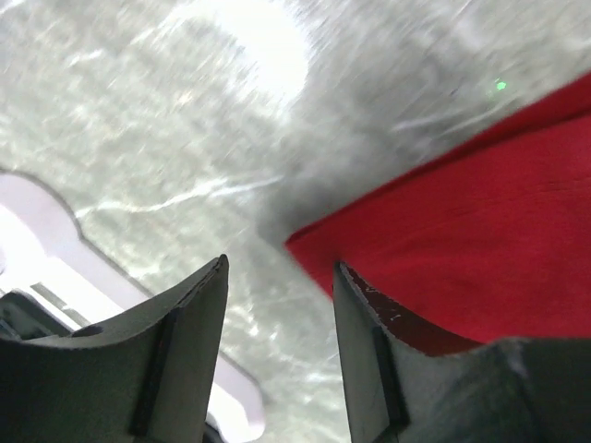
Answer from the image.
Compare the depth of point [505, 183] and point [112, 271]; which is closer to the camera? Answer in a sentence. Of point [505, 183] and point [112, 271], the camera is closer to point [505, 183].
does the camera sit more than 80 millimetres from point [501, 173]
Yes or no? yes
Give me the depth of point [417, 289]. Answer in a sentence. Relative to the camera, point [417, 289] sits at a depth of 157 millimetres.
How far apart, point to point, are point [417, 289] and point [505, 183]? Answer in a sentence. The actual distance between point [417, 289] and point [505, 183] is close to 56 millimetres.
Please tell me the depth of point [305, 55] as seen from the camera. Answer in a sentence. From where the picture was taken, point [305, 55] is about 125 millimetres away.
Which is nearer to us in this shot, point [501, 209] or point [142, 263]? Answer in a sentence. Looking at point [501, 209] and point [142, 263], the camera sits closer to point [501, 209].
